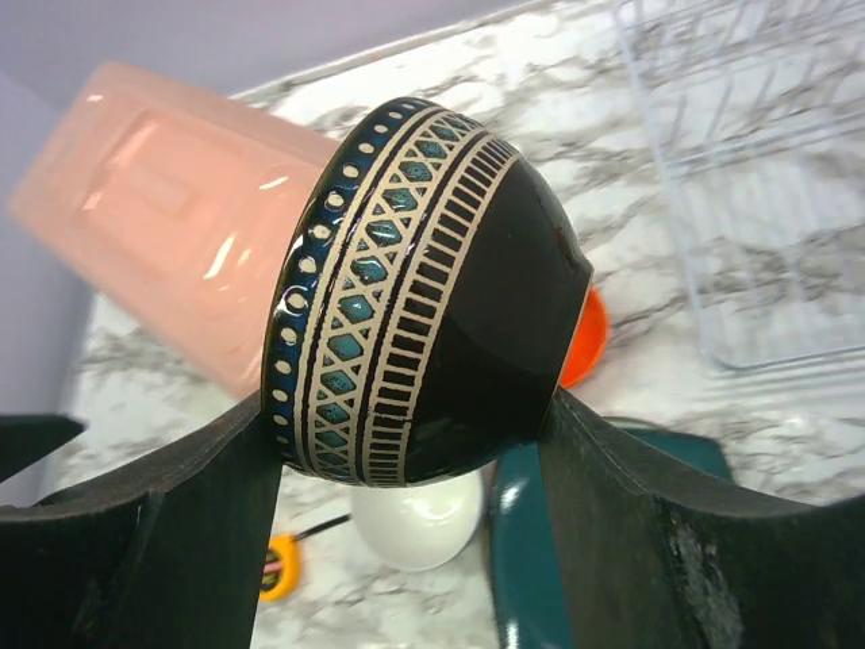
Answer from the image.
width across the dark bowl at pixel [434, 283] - 6.7 cm
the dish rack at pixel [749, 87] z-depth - 49.5 cm
